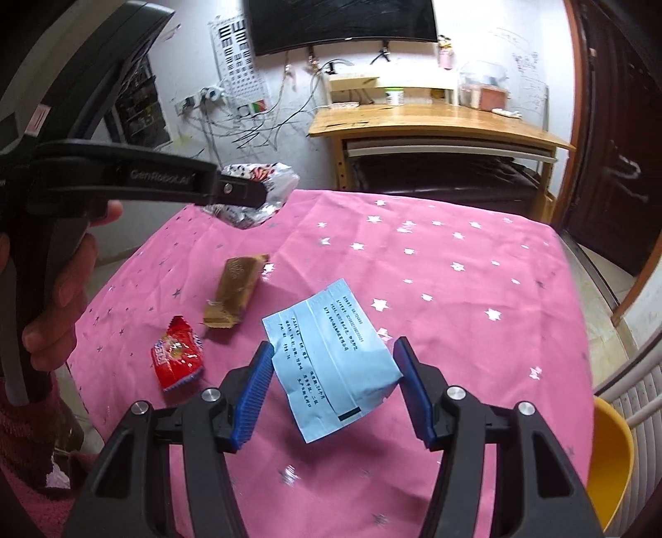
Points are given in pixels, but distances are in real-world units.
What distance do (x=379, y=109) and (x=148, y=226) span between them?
1897 mm

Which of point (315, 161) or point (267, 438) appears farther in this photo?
point (315, 161)

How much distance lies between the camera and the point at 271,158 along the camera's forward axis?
1.363 m

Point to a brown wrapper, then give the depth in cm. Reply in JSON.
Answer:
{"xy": [236, 289], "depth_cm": 20.4}

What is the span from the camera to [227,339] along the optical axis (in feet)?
0.605

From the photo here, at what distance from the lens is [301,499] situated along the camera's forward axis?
0.100 m

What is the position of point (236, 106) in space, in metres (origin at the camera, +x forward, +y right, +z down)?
(1.121, -0.551, -1.000)

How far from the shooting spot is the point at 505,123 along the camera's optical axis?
0.750m

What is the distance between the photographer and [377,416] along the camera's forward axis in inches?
5.17

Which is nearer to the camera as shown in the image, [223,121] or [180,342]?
[180,342]

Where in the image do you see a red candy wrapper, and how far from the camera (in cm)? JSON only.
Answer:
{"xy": [180, 358], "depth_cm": 14.8}

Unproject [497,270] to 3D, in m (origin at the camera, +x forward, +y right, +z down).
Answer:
(0.193, 0.148, -0.010)

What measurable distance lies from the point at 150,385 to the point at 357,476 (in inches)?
6.84

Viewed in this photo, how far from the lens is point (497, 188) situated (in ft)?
2.792

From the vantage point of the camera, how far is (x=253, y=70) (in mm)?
973

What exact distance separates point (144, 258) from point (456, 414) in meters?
0.412

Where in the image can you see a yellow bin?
(612, 459)

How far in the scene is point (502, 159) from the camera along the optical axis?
107.1 cm

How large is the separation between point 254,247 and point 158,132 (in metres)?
1.667

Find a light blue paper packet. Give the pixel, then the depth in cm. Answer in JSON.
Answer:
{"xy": [331, 356], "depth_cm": 10.8}

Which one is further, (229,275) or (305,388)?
(229,275)
